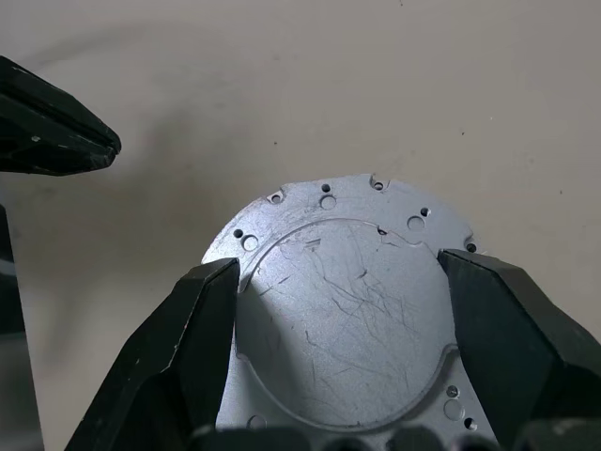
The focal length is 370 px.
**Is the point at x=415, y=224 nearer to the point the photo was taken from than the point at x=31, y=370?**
Yes

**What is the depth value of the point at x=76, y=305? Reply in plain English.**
The point at x=76, y=305 sits about 0.142 meters away.

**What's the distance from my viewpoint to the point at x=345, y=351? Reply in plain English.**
0.090 meters, roughly.

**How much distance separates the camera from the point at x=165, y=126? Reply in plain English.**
Maybe 0.156 meters.

